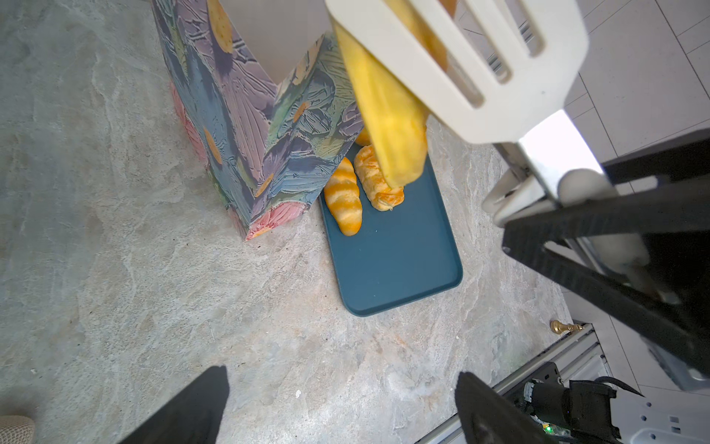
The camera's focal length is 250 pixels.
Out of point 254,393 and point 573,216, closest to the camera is point 573,216.
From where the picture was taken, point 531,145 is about 9 centimetres away.
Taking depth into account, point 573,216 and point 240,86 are 17 centimetres apart.
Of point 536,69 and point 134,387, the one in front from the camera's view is point 536,69.
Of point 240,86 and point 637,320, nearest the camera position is point 637,320.
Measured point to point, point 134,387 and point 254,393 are 13 centimetres apart.
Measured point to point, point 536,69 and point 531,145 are 2 centimetres apart.
